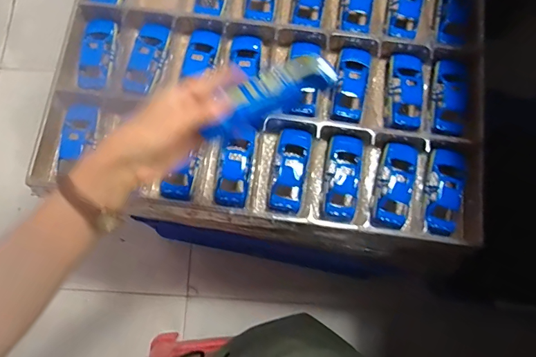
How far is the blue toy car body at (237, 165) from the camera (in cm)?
59.1
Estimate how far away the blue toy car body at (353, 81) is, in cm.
61.9
